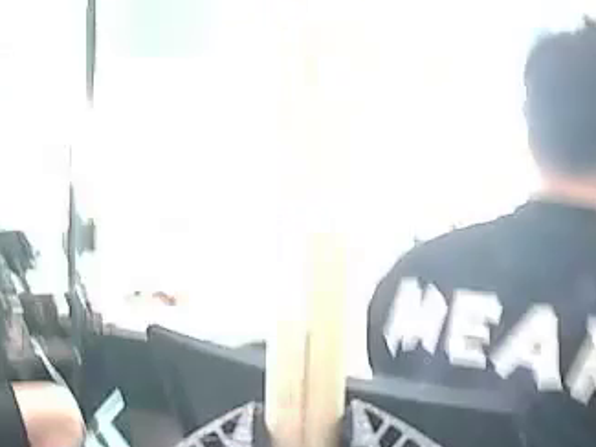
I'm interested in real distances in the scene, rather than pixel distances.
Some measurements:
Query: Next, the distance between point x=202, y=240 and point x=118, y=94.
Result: 0.5 metres or so.
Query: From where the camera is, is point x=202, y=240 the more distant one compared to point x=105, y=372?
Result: Yes
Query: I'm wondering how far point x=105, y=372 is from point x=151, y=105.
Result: Just about 1.0 metres.
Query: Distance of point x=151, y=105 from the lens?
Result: Around 2.4 metres.
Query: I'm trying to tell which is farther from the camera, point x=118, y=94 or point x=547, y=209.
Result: Point x=118, y=94.
